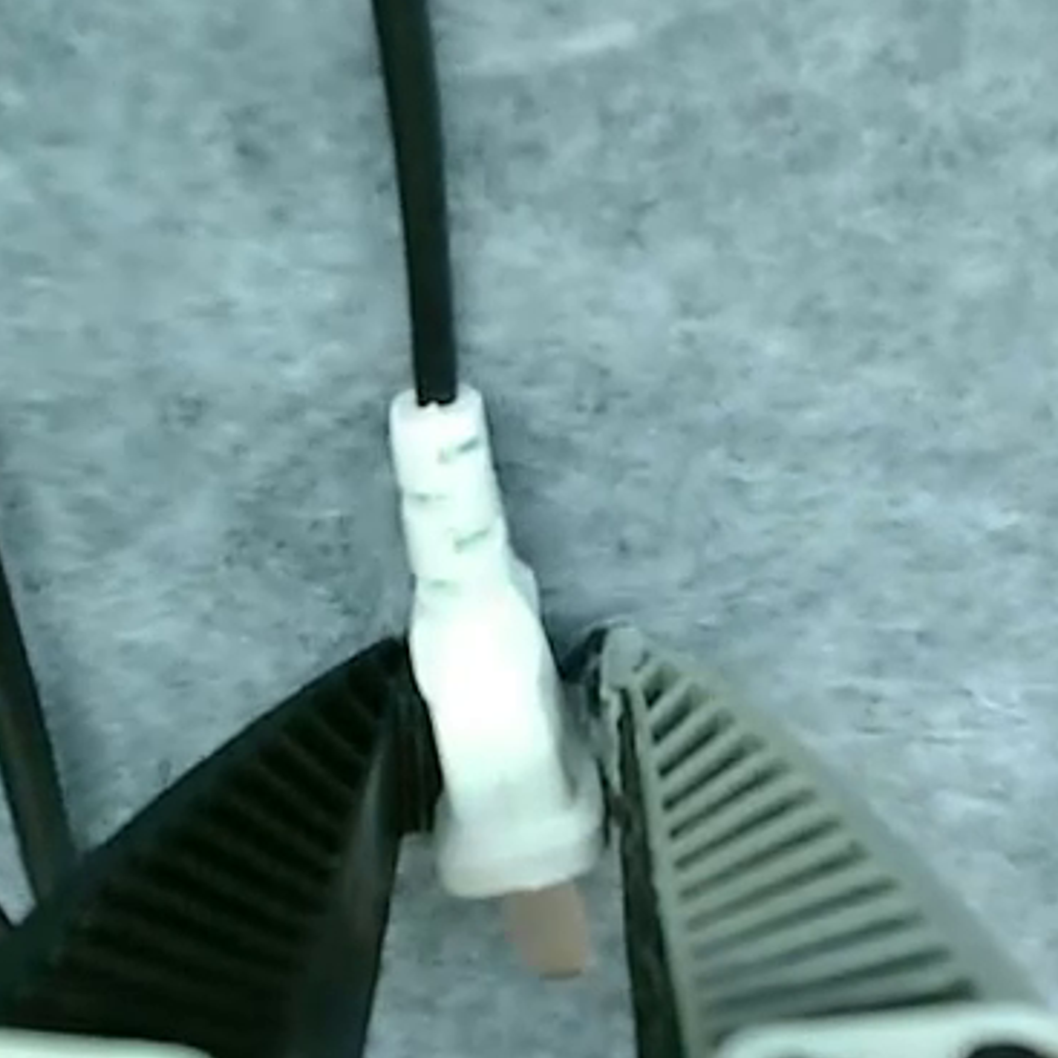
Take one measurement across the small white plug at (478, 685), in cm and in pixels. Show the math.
Physical size ~ 1.3 cm
Opposite edges: (423, 693), (557, 674)
Size in pixels = sqrt((557 - 423)**2 + (693 - 674)**2) = 135 px
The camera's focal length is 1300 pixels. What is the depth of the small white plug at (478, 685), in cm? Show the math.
Depth = focal length * physical size / size in pixels = 1300 * 1.3 / 135 = 12.5 cm
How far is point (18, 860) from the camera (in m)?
0.153
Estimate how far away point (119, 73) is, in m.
0.109
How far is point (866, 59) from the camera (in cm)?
10.8
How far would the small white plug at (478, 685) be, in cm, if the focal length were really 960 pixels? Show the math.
Depth = focal length * physical size / size in pixels = 960 * 1.3 / 135 = 9.2 cm
